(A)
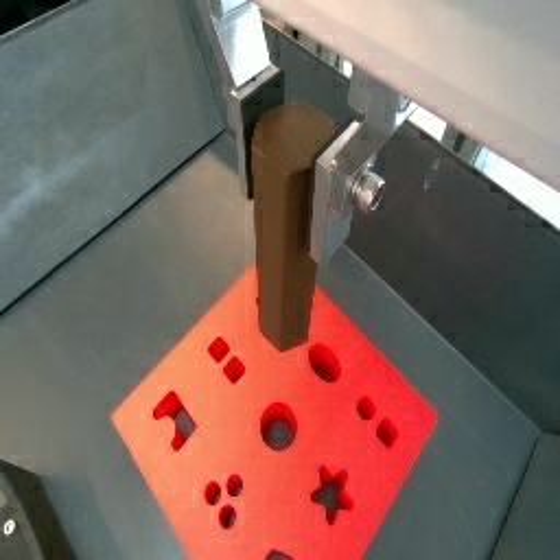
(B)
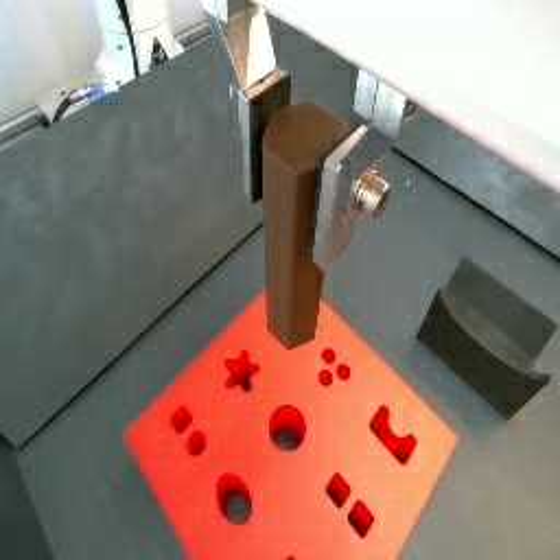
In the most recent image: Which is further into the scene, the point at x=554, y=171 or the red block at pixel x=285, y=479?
the red block at pixel x=285, y=479
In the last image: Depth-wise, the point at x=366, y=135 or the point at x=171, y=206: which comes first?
the point at x=366, y=135
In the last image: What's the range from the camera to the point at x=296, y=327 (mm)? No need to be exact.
189 millimetres
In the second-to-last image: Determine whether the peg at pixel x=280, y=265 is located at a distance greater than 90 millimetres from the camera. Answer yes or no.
yes
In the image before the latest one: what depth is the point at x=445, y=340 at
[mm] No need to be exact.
424 millimetres
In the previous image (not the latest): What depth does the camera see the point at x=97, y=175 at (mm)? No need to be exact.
479 millimetres
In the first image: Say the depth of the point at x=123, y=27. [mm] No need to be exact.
473 millimetres
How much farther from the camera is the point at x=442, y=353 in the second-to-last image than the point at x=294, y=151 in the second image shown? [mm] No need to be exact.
290 millimetres
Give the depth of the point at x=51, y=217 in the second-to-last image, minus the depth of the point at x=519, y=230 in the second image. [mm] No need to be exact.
-71 millimetres
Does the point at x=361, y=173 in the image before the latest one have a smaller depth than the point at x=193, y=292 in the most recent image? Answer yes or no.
yes
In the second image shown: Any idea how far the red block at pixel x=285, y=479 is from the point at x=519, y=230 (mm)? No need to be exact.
465 millimetres
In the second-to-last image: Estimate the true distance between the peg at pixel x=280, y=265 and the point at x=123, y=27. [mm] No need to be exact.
467 millimetres
